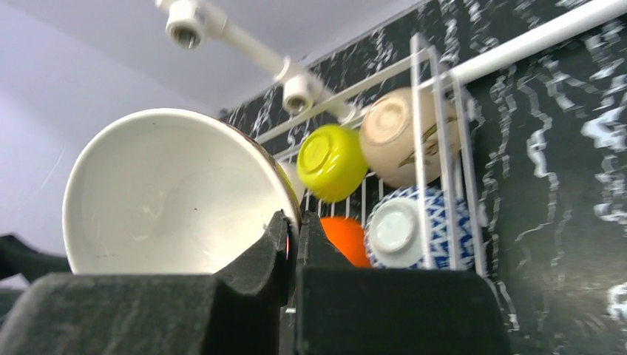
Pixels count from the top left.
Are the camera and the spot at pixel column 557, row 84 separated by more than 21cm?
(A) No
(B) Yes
(B)

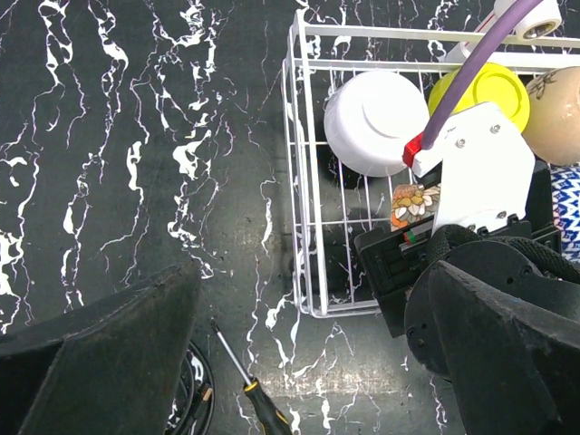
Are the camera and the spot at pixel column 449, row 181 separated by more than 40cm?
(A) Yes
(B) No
(B)

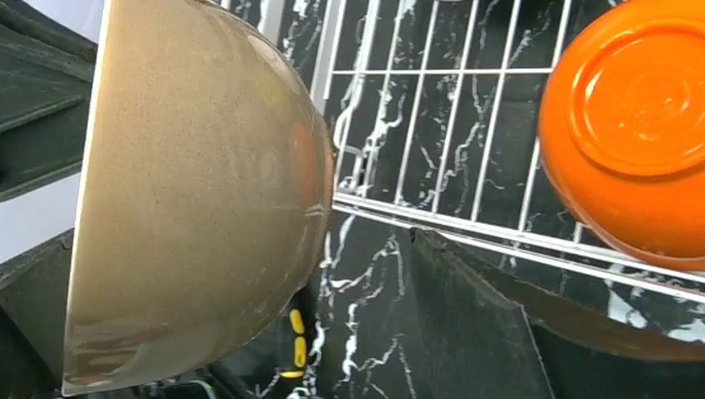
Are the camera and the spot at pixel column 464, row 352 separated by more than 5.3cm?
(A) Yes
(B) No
(A)

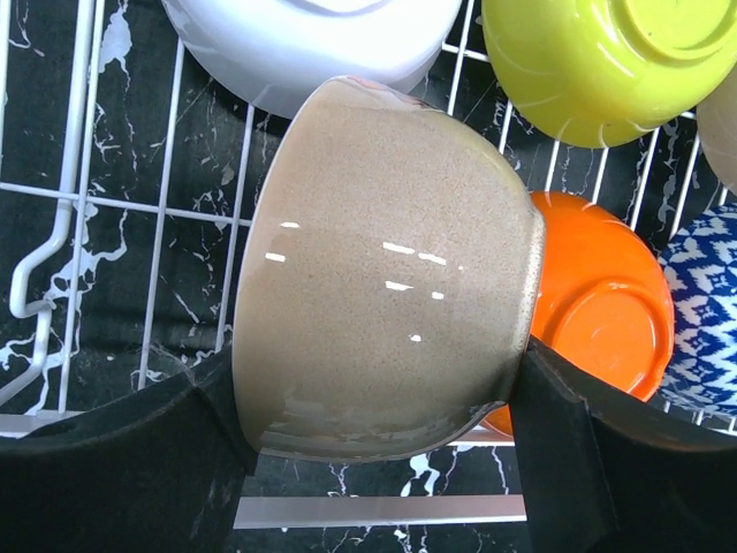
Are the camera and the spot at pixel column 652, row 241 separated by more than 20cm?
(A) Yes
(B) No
(A)

